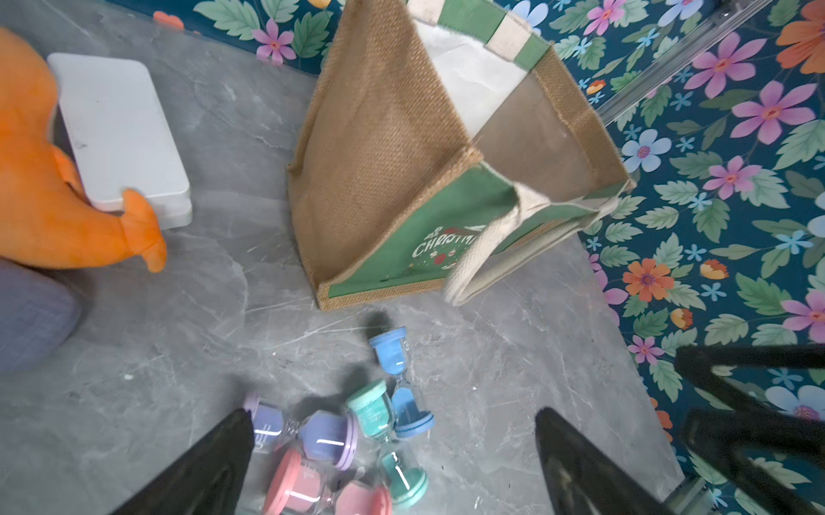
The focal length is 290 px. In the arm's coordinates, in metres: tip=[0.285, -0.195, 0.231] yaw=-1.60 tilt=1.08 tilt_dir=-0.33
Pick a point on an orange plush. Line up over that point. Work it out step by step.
Orange plush: pixel (90, 243)
Where the gripper would land: (284, 434)
Gap right in the picture: about -0.165 m
Gap up in the picture: about 0.112 m
Picture right, in the arm's axes = (cos(yaw), sin(yaw)) = (cos(-1.60), sin(-1.60)) = (-0.029, -1.000)
Picture up, in the arm's axes = (-sin(yaw), cos(yaw)) = (1.000, -0.029)
Move = gap right * picture right + gap up * picture up = -0.165 * (-0.029, -1.000) + 0.112 * (1.000, -0.029) = (0.117, 0.162) m
New position = tip + move = (0.285, -0.195) + (0.117, 0.162) = (0.402, -0.033) m
Length of the move = sqrt(0.117^2 + 0.162^2) = 0.200 m
Already lined up (within 0.02 m)? 0.200 >= 0.02, so no
